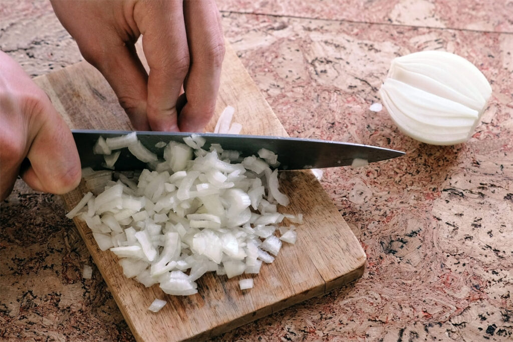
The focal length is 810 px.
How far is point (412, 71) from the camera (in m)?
0.538
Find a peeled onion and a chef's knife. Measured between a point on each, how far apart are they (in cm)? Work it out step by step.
Peeled onion: at (435, 97), depth ≈ 52.3 cm
Chef's knife: at (243, 145), depth ≈ 49.9 cm
Offset across the image ≈ 12.7 cm
Depth offset = 52.3 − 49.9 = 2.4 cm
Straight-line distance = √(offset across the image² + depth offset²) = √(12.7² + 2.4²) = 12.9 cm
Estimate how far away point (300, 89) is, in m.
0.571
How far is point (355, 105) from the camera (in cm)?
56.4
